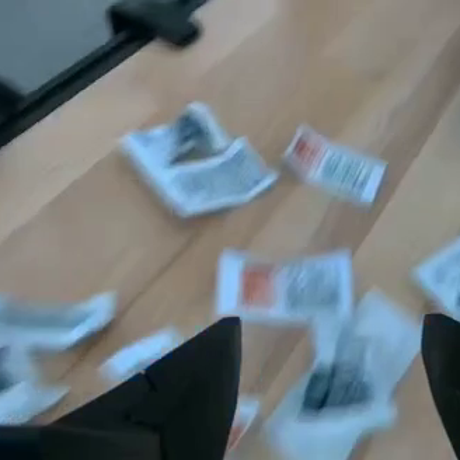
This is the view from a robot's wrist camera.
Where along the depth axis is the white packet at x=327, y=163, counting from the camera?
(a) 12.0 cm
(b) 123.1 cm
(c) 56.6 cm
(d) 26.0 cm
d
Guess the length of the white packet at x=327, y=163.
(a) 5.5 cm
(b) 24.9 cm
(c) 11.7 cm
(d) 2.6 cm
a
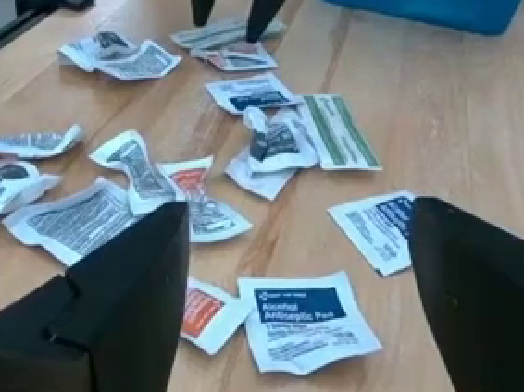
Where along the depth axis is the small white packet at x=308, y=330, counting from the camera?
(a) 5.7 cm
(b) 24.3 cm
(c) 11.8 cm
b
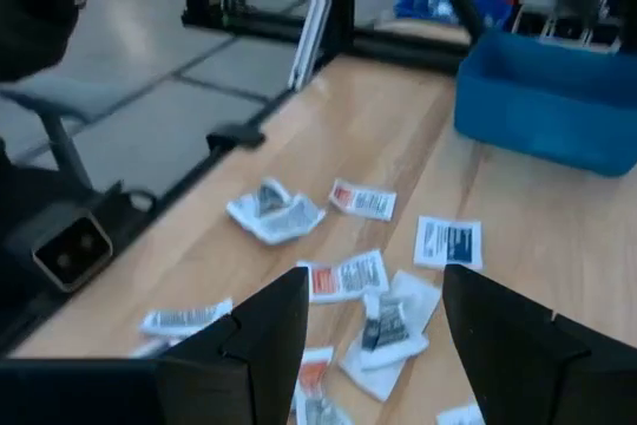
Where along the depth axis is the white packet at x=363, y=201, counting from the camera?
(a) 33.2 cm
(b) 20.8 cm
a
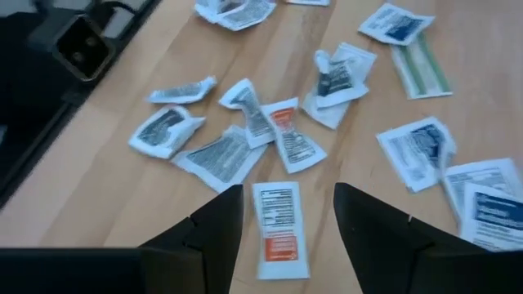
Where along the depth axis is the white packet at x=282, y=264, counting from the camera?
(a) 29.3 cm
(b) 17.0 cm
b
